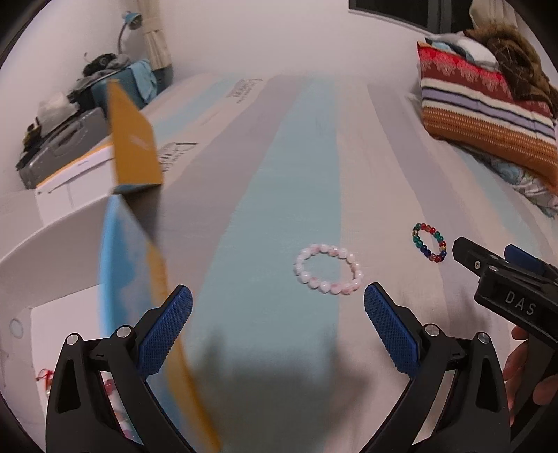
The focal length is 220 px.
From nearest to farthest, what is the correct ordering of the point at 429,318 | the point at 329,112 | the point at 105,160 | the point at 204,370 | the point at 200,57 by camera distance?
1. the point at 204,370
2. the point at 429,318
3. the point at 105,160
4. the point at 329,112
5. the point at 200,57

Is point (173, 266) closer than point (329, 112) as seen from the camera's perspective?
Yes

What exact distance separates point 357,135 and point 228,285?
486 mm

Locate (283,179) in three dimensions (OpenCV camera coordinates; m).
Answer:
(0.011, -0.084, 0.356)

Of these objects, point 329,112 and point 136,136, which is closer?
point 136,136

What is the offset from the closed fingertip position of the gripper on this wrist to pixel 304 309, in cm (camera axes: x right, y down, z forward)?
(2.8, 4.7, 7.7)

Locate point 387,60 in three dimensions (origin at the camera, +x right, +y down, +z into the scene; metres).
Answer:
(0.536, -0.822, 0.693)

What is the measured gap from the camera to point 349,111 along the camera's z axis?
1.971ft

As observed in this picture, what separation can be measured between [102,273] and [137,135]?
212 mm

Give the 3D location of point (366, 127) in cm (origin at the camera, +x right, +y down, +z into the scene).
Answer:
(25.8, -29.4, 53.2)

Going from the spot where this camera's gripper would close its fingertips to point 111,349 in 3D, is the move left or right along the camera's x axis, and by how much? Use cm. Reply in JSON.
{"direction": "left", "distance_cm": 5.9}

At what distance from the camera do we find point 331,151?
42.7 cm

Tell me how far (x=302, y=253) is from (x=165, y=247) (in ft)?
0.585

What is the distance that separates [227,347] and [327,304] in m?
0.111

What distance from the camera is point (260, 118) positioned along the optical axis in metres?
0.561

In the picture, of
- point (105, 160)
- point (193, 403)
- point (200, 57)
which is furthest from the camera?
point (200, 57)

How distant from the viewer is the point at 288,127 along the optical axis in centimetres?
51.3

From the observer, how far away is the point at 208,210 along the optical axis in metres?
0.304

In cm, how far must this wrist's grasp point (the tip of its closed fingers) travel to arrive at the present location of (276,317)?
9.0

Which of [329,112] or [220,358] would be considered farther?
[329,112]

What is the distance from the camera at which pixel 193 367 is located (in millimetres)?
166

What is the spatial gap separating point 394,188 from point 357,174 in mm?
74

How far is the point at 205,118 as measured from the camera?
58.6 cm

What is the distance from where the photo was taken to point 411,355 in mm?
56

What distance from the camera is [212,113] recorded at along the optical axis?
1.998ft

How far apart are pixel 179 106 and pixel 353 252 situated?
0.818 metres

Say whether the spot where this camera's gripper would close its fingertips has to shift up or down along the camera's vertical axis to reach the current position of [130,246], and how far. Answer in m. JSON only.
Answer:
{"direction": "up", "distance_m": 0.020}
